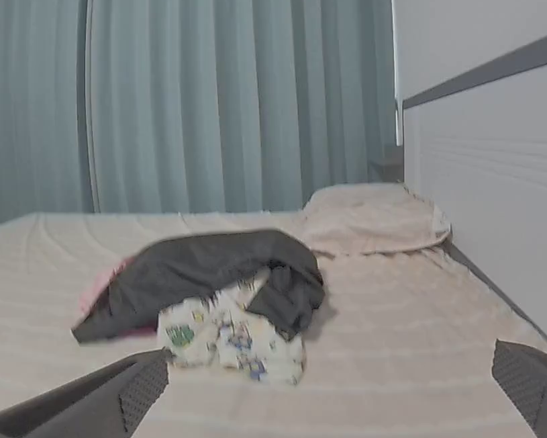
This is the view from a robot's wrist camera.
(1) How much distance lies between the surface at (137,260) and the surface at (176,367), point to point (cm)?
Solution: 27.5 centimetres
(2) For this image, determine the depth of the surface at (137,260). (Unit: cm)
Solution: 71.3 centimetres
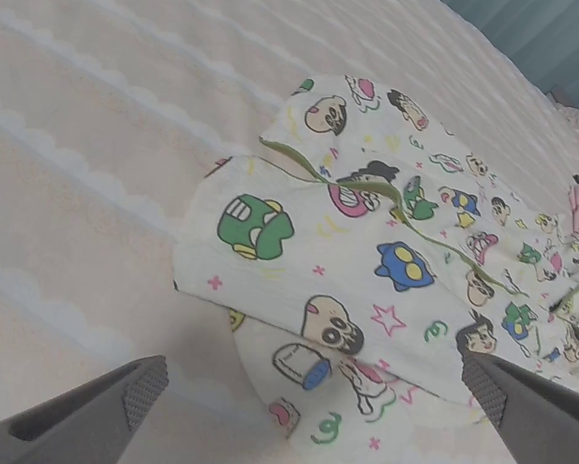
(3) How much distance lies between the surface at (312,36) and the surface at (273,313), point to point (cm)?
Solution: 33.6 centimetres
(4) For this image, determine the depth of the surface at (206,440). (Unit: cm)
Solution: 14.6 centimetres
